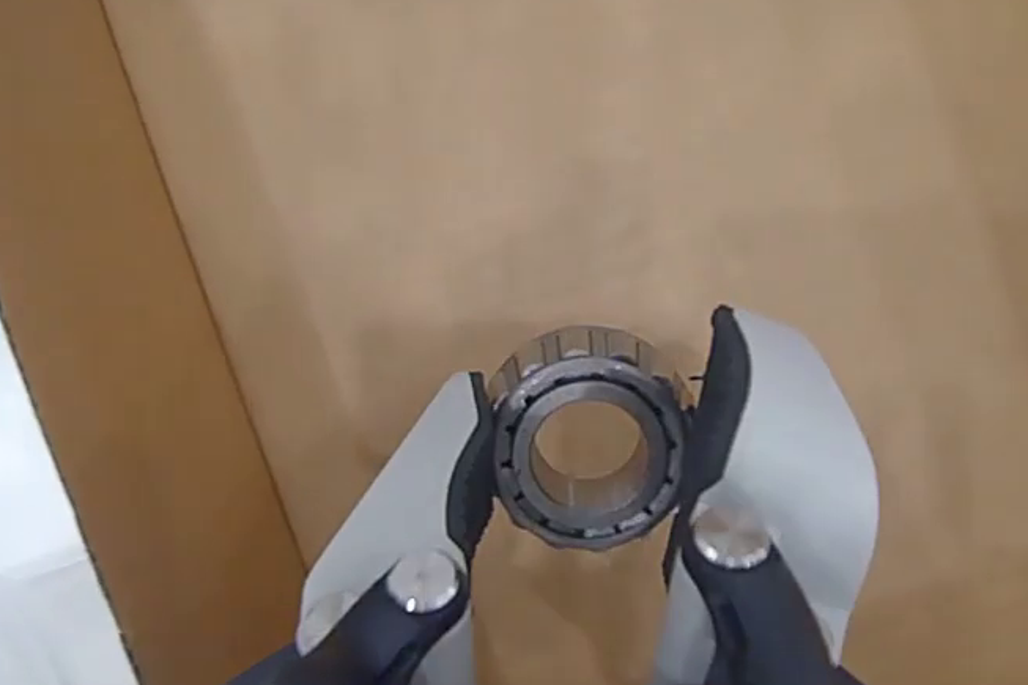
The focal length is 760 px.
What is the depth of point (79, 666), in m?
0.195
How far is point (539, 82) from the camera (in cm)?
16.4
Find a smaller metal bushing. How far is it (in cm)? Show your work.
Location: (581, 362)
Edges: (587, 326), (587, 548)
Apparent size = 548 - 326 = 222 px
Real size ≈ 3.7 cm
Distance from the camera = focal length × real size / apparent size = 760 × 3.7 / 222 = 12.7 cm
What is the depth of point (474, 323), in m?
0.168
